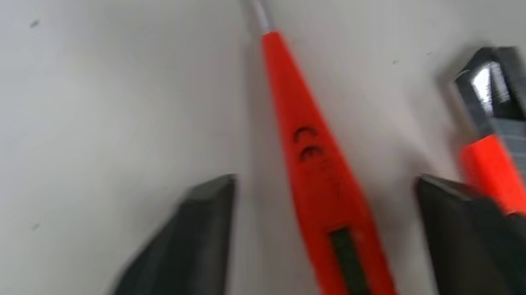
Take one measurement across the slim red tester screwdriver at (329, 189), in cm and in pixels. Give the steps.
True span: about 1.6 cm
Edge pixels: (292, 202), (357, 180)
Span in the image = sqrt((357 - 292)^2 + (202 - 180)^2) = 69 px
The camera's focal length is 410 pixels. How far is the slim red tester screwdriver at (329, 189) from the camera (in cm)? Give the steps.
Distance = focal length * true span / span in the image = 410 * 1.6 / 69 = 9.5 cm
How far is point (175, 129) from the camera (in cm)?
10.5
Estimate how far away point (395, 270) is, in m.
0.102
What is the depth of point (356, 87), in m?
0.109
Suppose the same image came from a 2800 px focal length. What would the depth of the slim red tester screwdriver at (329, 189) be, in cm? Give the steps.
Distance = focal length * true span / span in the image = 2800 * 1.6 / 69 = 64.9 cm
